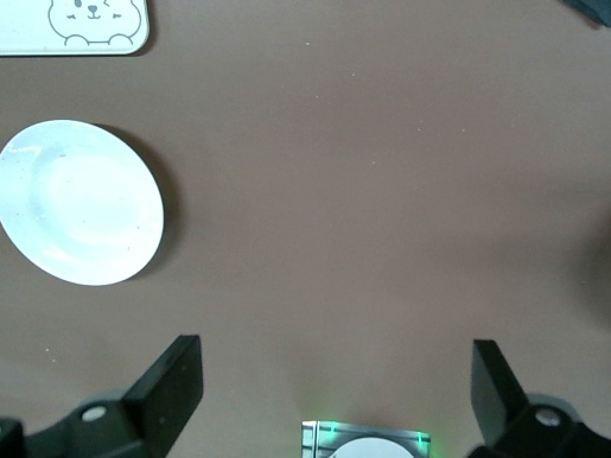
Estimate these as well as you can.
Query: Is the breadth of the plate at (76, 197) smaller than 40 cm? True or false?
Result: True
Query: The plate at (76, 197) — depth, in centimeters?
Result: 61.5
